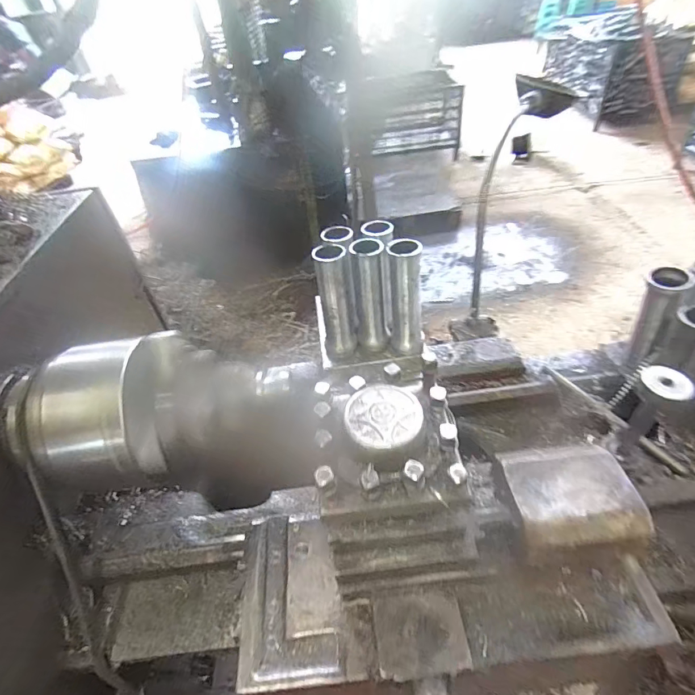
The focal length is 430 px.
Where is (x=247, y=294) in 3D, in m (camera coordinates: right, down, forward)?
(-0.521, -0.274, 2.231)

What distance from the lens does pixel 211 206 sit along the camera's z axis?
2.103 meters

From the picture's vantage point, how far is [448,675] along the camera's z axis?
17.41 inches

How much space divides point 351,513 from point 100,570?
1.303 ft

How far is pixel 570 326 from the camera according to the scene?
2065mm

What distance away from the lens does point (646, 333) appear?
70.2 cm

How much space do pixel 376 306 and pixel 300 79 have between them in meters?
1.850

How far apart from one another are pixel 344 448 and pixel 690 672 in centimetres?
118.8

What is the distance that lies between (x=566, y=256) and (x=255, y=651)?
251.2cm

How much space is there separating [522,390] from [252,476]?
0.533 meters

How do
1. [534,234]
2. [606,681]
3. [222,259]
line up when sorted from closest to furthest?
[606,681] → [222,259] → [534,234]

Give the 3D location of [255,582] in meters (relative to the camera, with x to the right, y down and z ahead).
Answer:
(-0.116, 0.297, 0.539)

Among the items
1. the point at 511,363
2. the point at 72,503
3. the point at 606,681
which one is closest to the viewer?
the point at 72,503

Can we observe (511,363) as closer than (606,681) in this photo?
Yes

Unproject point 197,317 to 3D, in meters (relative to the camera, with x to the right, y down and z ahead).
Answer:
(-0.569, -0.115, 1.620)

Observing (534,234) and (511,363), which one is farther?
(534,234)

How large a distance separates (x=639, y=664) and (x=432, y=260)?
1986mm

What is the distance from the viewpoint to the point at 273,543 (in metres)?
0.579

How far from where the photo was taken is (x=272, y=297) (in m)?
2.289

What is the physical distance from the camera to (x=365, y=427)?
433 mm

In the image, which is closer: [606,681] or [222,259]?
[606,681]

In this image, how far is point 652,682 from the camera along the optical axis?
1.030 m

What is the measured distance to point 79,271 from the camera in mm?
767
